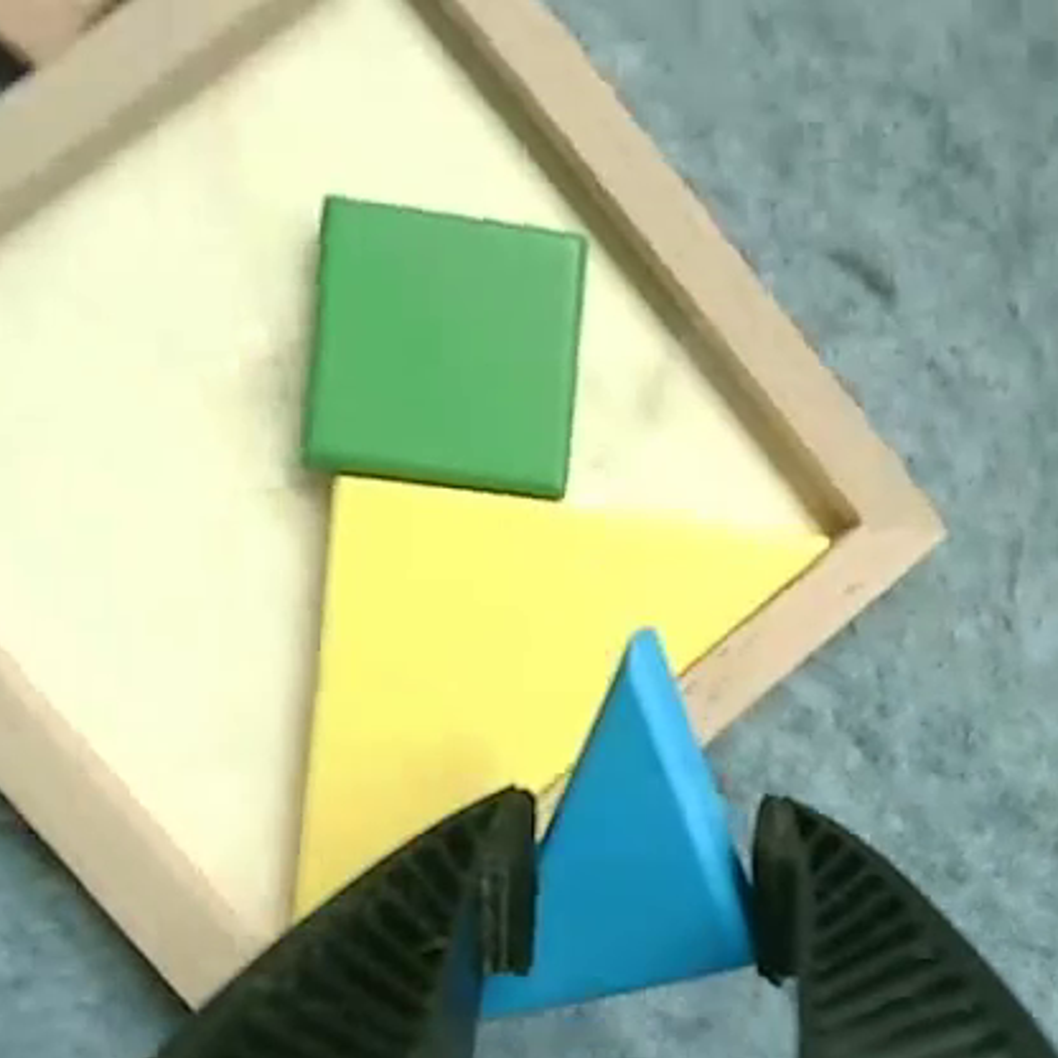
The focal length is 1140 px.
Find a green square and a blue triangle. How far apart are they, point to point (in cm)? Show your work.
Green square: at (446, 347), depth ~ 15.2 cm
Blue triangle: at (637, 888), depth ~ 11.8 cm
Offset across the image ~ 6.8 cm
Depth offset = 15.2 - 11.8 = 3.4 cm
Distance = sqrt(offset across the image**2 + depth offset**2) = sqrt(6.8**2 + 3.4**2) = 7.6 cm
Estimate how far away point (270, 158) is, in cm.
15.6
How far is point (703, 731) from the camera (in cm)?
15.9
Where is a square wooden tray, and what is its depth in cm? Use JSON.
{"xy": [860, 520], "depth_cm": 16.3}
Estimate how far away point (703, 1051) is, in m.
0.168
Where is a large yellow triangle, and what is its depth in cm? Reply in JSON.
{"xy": [456, 665], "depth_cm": 15.3}
